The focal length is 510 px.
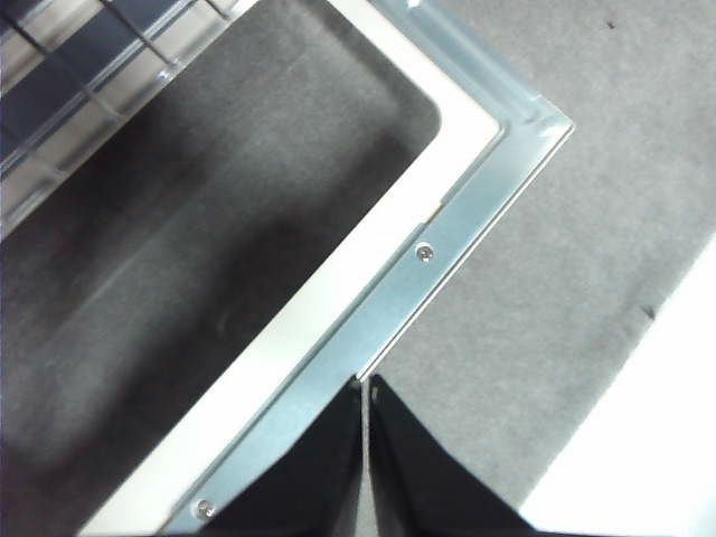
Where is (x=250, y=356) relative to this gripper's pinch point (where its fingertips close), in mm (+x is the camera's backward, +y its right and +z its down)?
(-74, -46, 4)

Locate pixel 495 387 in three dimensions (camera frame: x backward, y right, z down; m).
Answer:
(-0.261, 0.066, 0.061)

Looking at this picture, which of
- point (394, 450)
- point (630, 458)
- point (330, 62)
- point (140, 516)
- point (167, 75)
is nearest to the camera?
point (394, 450)

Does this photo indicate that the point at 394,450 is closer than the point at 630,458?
Yes

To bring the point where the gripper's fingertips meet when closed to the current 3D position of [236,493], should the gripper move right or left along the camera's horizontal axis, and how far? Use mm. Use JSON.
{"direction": "left", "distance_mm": 49}

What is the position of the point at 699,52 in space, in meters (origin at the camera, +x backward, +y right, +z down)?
(-0.300, 0.197, -0.129)

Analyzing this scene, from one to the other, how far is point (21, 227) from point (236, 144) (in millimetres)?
97

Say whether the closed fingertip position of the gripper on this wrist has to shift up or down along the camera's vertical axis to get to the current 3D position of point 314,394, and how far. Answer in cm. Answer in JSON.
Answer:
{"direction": "down", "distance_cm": 1.9}

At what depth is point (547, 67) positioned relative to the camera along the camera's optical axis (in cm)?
27.7

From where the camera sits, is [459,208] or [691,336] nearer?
[459,208]

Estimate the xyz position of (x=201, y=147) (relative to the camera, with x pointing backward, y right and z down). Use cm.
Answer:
(-23.5, -7.6, -5.6)

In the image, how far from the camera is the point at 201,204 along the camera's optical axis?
0.23 m

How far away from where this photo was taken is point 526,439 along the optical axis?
0.863 ft

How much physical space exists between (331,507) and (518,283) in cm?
20.5

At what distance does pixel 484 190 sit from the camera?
0.21 metres

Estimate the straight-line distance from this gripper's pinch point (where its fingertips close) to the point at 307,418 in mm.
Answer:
83

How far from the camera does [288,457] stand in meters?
0.09

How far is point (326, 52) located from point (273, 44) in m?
0.03

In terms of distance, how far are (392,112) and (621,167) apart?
0.439 ft

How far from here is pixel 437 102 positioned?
0.719 feet

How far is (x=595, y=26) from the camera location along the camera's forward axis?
0.28 m

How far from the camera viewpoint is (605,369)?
275mm

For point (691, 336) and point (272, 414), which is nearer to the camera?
point (272, 414)

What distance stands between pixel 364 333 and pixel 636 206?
18.3 centimetres

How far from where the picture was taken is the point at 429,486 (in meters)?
0.07

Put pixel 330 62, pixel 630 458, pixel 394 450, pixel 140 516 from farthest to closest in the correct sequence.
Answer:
1. pixel 630 458
2. pixel 330 62
3. pixel 140 516
4. pixel 394 450

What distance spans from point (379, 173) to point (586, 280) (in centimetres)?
12.7
